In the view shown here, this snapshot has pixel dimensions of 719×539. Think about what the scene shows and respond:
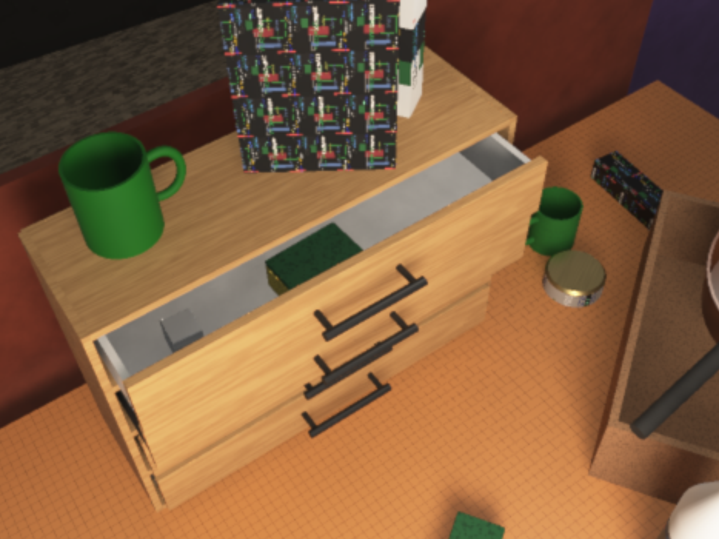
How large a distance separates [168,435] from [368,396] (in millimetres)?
313

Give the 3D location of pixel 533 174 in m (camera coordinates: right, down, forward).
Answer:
(0.185, -0.101, 0.933)

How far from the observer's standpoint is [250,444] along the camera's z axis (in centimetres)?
105.4

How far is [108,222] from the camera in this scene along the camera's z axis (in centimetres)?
79.7

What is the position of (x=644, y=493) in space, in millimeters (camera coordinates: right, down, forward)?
(342, 269, 1062)

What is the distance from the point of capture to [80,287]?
2.672ft

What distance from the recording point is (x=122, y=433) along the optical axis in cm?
90.3

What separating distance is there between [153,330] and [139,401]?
12.7 cm

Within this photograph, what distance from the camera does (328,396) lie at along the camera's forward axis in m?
1.094

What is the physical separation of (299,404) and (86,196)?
1.346 feet

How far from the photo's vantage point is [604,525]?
3.405 ft

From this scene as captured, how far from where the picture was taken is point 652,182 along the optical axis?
4.439ft

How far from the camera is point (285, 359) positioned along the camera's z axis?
0.892 m

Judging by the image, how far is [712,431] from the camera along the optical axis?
1.114 m

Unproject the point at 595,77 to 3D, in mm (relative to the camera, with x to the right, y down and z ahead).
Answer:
(418, -341, 1565)
